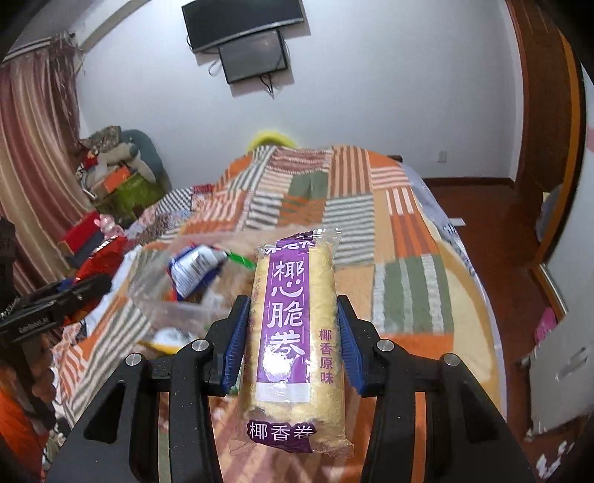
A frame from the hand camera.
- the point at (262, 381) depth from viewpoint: 80 mm
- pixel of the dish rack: not found
